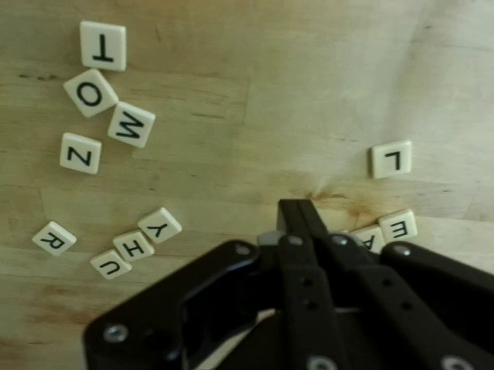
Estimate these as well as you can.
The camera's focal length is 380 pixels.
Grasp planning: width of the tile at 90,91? 2.0 cm
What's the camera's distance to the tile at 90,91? 17.4 cm
